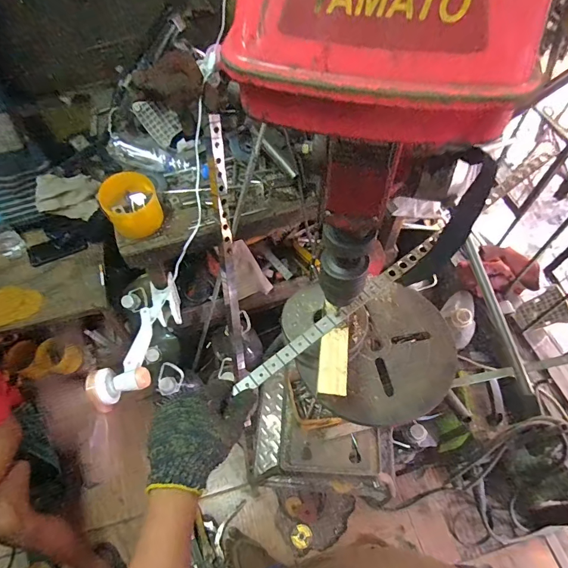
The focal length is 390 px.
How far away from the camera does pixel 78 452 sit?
121.1cm

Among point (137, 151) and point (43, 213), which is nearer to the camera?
point (137, 151)

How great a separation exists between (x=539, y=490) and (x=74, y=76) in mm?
1826

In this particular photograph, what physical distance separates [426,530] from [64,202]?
4.975 feet

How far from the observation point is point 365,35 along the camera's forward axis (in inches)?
7.44

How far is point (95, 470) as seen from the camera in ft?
3.99

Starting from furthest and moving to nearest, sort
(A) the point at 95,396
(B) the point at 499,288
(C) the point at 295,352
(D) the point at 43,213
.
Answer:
(D) the point at 43,213, (B) the point at 499,288, (A) the point at 95,396, (C) the point at 295,352

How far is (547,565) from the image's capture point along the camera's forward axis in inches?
43.99

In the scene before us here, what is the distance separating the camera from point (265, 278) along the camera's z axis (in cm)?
115.9

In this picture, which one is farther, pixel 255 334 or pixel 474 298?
pixel 255 334

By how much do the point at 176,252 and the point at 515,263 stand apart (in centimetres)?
88.6

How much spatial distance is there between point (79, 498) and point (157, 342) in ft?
1.82

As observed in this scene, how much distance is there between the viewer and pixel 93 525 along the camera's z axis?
3.914 feet

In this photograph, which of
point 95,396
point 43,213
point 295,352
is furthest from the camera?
point 43,213

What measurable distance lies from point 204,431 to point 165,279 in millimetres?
629

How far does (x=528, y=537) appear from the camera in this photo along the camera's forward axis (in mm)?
1147

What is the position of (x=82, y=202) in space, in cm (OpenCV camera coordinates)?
(-60.4, -23.7, 120.3)

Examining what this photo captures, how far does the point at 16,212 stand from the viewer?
1.16 metres

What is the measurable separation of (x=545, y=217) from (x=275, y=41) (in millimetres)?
2350

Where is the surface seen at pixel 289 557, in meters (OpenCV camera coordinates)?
(0.017, 0.852, 1.139)

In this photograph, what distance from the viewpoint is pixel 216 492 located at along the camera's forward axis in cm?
123.8

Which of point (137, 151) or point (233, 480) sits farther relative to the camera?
point (233, 480)

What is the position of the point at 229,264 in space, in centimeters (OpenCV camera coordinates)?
(-12.9, -4.1, 92.8)
